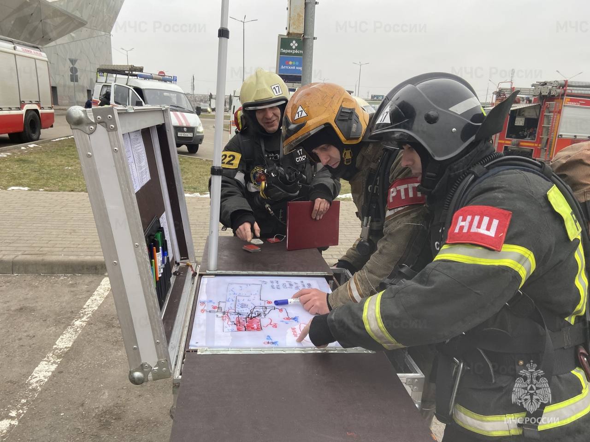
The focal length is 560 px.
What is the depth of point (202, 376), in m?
1.468
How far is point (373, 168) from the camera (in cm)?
198.3
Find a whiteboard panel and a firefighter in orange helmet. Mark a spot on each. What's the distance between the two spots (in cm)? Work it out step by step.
Whiteboard panel: pixel (250, 312), depth: about 181.1 cm
Firefighter in orange helmet: pixel (370, 196), depth: about 199.1 cm
Gap across the image: about 56.4 cm
Depth gap = 199.1 - 181.1 = 18.0 cm
Distance = sqrt(gap across the image^2 + depth gap^2) = sqrt(56.4^2 + 18.0^2) = 59.2 cm
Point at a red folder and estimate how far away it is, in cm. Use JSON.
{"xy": [311, 226], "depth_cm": 245.1}
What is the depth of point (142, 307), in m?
1.460
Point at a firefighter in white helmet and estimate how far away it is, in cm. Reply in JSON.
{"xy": [267, 166], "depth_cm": 263.0}
